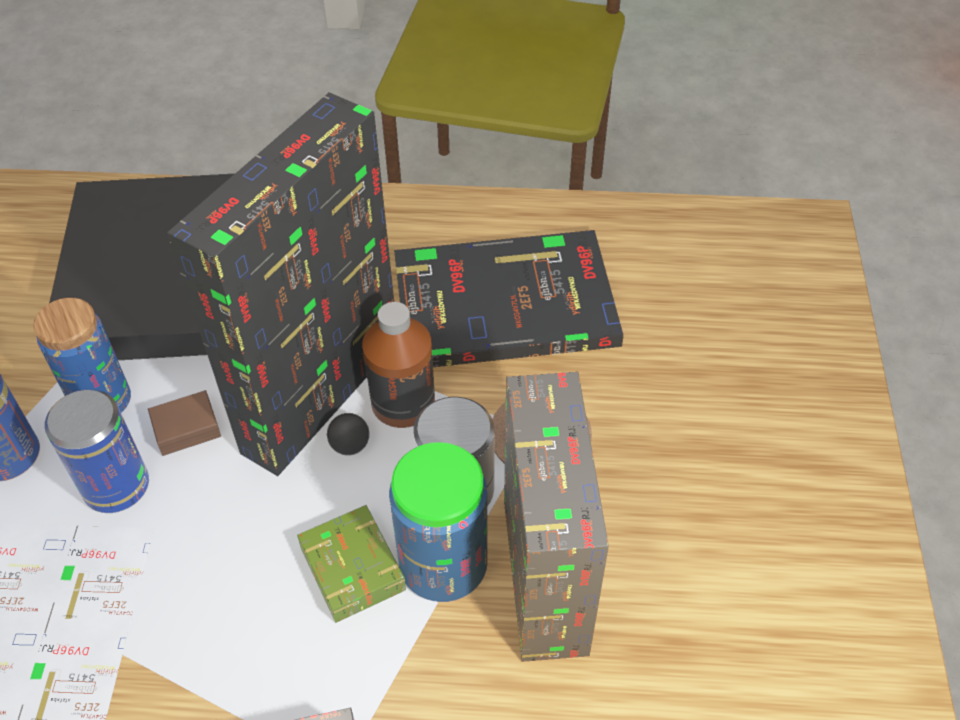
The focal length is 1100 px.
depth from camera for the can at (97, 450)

987mm

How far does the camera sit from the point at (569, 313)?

1197mm

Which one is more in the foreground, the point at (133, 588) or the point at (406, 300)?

the point at (133, 588)

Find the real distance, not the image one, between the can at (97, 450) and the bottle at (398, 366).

284mm

